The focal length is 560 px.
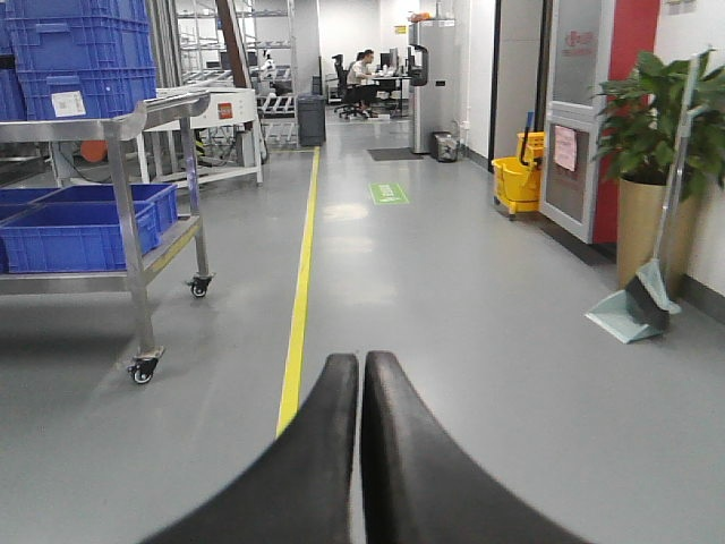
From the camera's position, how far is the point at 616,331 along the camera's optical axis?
2202 mm

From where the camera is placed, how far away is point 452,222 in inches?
144.47

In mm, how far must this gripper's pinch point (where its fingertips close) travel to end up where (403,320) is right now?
2237

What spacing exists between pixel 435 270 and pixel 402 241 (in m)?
0.485

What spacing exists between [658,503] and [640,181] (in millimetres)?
1471

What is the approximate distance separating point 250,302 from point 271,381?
27.07 inches

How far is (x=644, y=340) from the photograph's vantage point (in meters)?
2.144

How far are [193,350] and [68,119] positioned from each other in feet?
3.177

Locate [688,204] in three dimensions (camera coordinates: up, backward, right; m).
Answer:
(0.204, -2.318, 1.333)

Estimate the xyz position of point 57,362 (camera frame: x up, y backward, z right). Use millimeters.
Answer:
(-393, -2055, -1110)

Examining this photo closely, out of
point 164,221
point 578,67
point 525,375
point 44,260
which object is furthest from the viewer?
point 578,67

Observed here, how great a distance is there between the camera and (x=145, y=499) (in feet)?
4.622

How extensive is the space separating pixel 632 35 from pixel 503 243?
122.3cm

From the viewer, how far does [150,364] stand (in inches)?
74.59

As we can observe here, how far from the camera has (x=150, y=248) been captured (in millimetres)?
1818

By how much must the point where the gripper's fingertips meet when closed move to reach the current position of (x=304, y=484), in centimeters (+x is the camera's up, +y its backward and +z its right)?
(0.2, 5.1, -0.7)

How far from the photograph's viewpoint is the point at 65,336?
224.4cm

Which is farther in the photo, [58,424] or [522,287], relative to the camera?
[522,287]

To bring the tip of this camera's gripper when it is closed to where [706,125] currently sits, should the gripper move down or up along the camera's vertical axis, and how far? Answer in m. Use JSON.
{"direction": "up", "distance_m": 0.518}

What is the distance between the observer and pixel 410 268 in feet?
9.561

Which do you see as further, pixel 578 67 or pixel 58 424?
pixel 578 67

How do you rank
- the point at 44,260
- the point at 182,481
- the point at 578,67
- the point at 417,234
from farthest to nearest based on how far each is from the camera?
1. the point at 417,234
2. the point at 578,67
3. the point at 44,260
4. the point at 182,481

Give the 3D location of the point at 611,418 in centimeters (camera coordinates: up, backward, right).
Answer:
(-49.2, -168.7, 74.1)

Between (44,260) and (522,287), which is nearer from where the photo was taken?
(44,260)

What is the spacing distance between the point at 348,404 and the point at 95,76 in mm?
1625

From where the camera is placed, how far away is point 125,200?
1.558 m

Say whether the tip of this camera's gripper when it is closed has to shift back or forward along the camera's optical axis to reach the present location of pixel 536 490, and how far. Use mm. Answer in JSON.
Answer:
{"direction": "forward", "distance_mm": 1297}
